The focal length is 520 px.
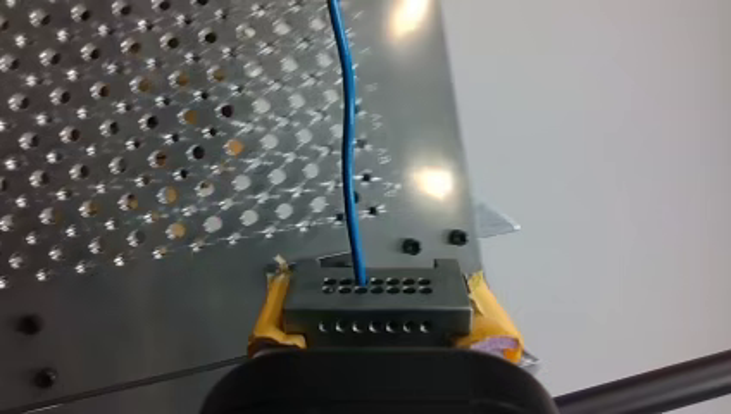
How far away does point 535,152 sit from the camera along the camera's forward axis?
1.111ft

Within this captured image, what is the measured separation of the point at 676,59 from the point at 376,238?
0.781 ft

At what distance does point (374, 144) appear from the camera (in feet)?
0.989

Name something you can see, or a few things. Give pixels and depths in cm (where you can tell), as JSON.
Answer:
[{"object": "perforated bench", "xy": [130, 130], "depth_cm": 27.7}, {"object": "dark grey connector", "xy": [380, 311]}, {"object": "blue cable", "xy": [350, 156]}]

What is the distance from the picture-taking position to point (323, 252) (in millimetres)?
301

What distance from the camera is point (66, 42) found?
0.269 metres

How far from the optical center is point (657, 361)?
0.395m

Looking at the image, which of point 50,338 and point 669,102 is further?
point 669,102

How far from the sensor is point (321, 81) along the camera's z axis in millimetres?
293

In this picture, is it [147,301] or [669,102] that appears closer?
[147,301]

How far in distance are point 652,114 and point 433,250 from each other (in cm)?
18.2

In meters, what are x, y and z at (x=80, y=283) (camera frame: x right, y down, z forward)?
(-0.154, 0.033, 0.279)

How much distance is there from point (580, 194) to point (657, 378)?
0.522 feet

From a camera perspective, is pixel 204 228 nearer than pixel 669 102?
Yes

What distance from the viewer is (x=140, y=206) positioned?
281mm

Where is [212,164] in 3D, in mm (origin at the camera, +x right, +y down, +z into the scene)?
(-85, -31, 286)

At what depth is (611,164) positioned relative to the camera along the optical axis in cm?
35.3

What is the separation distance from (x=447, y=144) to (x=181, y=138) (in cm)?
15.1
